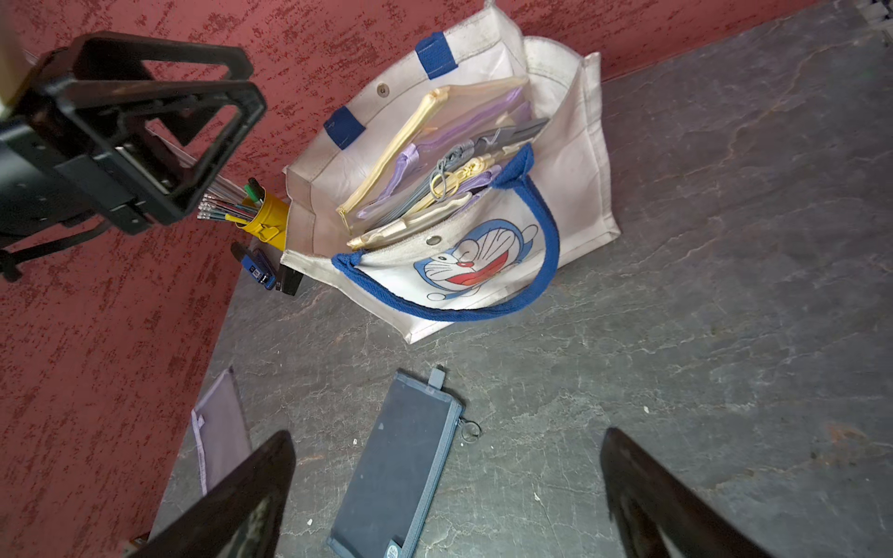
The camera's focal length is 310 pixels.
[INFO] alignment offset from the tool axis to the grey-blue zip pouch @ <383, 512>: left by 75 mm, then down by 343 mm
[INFO] remaining stroke from the fingertips to the bag @ <435, 280>: 241 mm
[INFO] TCP approach distance the grey-blue zip pouch: 166 mm
